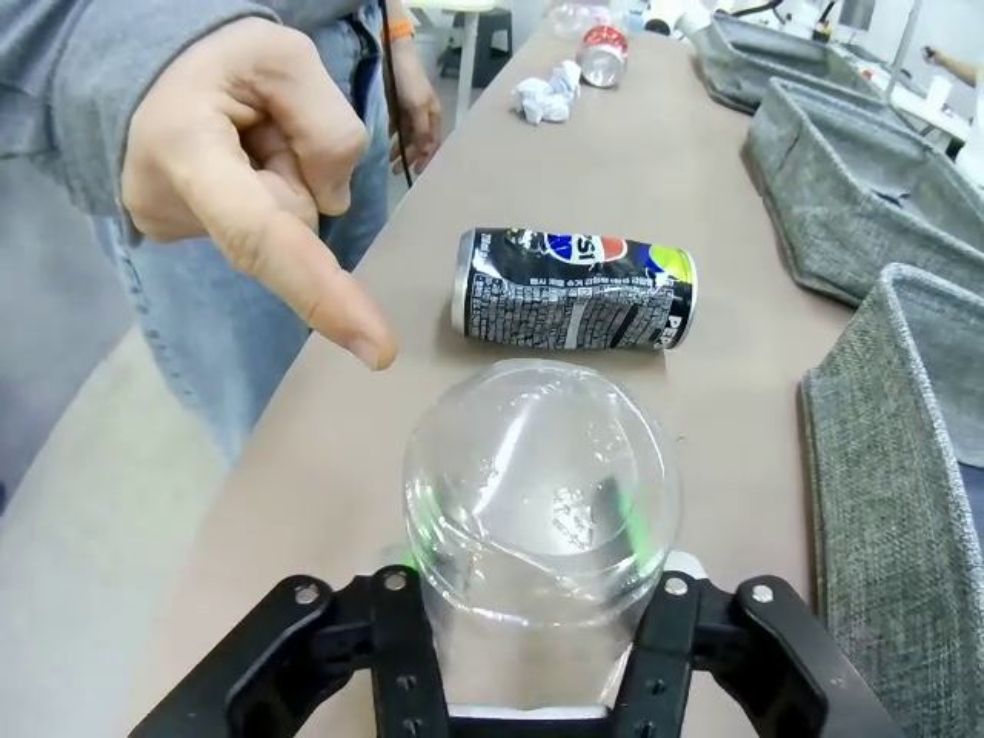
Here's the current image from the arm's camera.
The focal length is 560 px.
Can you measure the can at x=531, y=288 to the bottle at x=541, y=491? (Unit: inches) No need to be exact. 6 in
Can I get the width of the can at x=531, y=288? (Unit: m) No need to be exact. 0.05 m
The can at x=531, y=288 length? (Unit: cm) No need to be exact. 11 cm
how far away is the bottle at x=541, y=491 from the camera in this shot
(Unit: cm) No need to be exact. 11 cm
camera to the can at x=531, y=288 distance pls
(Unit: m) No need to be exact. 0.24 m
